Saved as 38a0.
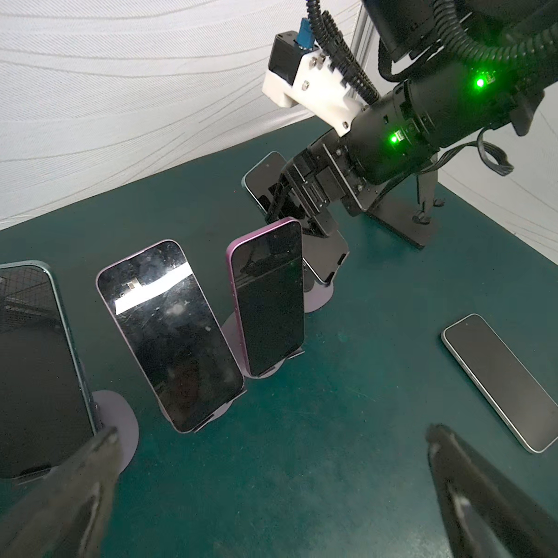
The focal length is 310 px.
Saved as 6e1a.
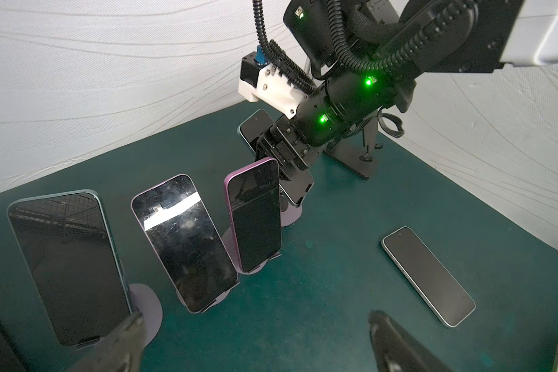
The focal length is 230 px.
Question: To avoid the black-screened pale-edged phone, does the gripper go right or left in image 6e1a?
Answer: left

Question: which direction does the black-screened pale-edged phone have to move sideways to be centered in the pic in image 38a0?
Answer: left

